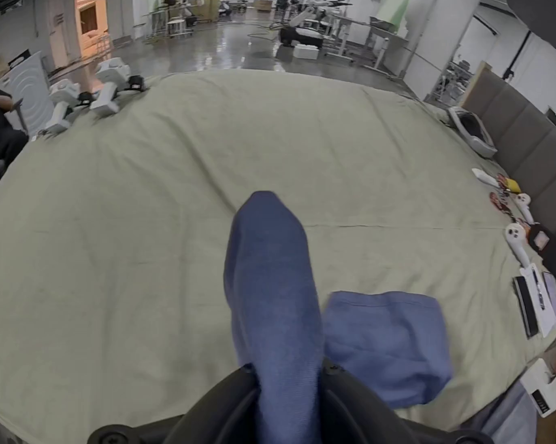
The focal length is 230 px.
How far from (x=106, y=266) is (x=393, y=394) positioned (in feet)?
1.413

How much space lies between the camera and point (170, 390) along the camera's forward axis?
7.65 inches

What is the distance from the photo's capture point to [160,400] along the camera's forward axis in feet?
0.608

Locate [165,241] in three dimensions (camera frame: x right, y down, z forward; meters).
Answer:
(-0.162, 0.024, 0.308)

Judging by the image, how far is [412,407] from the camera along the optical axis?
7.90 inches

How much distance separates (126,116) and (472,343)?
3.150ft

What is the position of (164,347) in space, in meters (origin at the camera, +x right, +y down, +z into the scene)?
(-0.138, 0.142, 0.223)

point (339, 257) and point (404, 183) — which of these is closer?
point (339, 257)

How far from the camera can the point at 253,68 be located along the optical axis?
2.309 m

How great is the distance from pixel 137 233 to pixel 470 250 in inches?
24.63

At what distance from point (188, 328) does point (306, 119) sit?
0.534 m

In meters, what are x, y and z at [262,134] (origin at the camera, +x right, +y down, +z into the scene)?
(-0.036, -0.195, 0.492)

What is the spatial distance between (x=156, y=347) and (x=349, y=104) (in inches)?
31.28

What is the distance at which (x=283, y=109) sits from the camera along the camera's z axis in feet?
1.922

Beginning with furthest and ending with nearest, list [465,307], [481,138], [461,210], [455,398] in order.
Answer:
[481,138]
[461,210]
[465,307]
[455,398]

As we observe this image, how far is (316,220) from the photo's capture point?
0.360m

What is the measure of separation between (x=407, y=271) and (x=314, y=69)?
2941 millimetres

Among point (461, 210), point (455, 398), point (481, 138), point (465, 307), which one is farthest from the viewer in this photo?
point (481, 138)

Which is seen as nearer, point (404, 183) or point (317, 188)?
point (317, 188)

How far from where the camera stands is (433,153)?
1.909 ft

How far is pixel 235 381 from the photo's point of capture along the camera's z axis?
7.7cm

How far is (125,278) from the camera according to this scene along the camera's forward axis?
26.7 centimetres
